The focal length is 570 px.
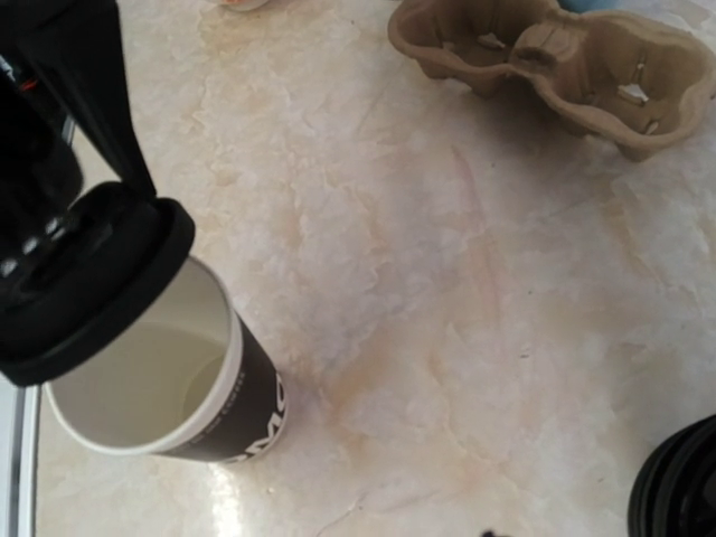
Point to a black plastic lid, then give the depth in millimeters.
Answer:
[95,285], 164 millimeters

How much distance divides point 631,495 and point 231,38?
44.7 centimetres

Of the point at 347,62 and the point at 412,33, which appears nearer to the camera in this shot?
the point at 412,33

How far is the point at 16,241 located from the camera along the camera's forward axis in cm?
8.0

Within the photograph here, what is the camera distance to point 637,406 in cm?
26.5

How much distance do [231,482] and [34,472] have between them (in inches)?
5.40

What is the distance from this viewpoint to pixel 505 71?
12.98 inches

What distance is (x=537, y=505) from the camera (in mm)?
255

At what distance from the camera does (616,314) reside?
28.9 cm

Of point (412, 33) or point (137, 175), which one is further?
point (412, 33)

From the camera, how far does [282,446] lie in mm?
296

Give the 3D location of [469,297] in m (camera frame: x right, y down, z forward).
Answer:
(0.065, 0.015, 0.313)

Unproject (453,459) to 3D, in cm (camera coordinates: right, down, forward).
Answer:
(5.0, 9.5, 27.4)

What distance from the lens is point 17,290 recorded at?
18.0 centimetres

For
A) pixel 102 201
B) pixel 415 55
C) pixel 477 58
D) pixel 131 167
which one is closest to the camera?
pixel 131 167

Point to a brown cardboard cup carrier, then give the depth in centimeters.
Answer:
[559,50], 32.8 centimeters

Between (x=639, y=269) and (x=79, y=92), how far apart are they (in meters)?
0.28

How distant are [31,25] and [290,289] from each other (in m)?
0.23

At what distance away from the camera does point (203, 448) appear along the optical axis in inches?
8.42
